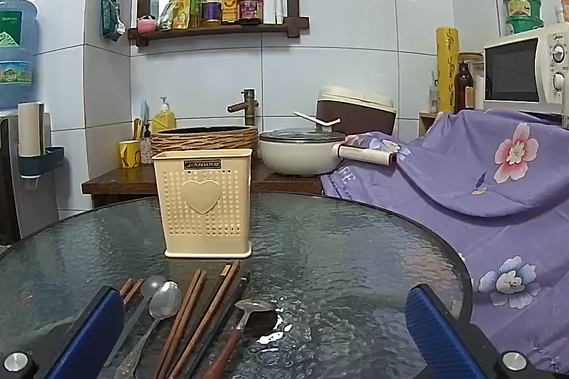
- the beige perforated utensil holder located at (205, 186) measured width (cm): 13.1
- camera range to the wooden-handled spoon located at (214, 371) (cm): 26.0
